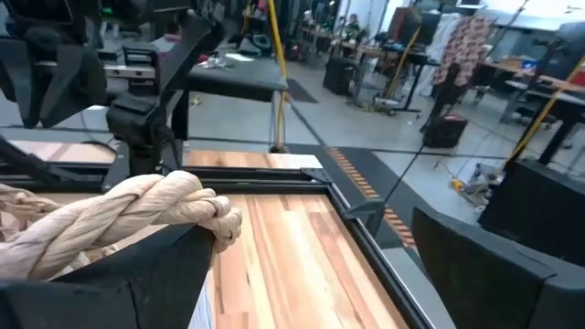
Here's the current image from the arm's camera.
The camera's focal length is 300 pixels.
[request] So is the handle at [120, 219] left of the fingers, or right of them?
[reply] Left
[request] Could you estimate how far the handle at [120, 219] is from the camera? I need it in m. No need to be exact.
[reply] 0.08 m
